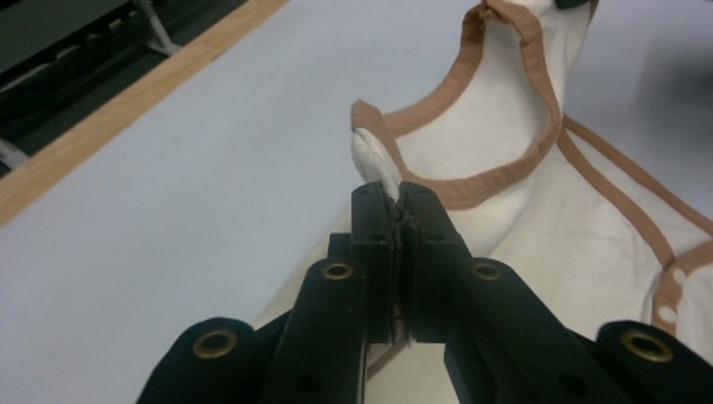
Not the pixel distance, the real one: how far is pixel (365, 36) from pixel (602, 27) (millimetres)? Format: JSON -> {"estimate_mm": 243}
What's the range from the camera to pixel (140, 46) (millimetres)? Format: JSON -> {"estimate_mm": 1782}
Please estimate how far the bodysuit at (540, 209) lies from pixel (283, 93). Report lengths in millimetres. Format: JSON -> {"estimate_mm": 255}
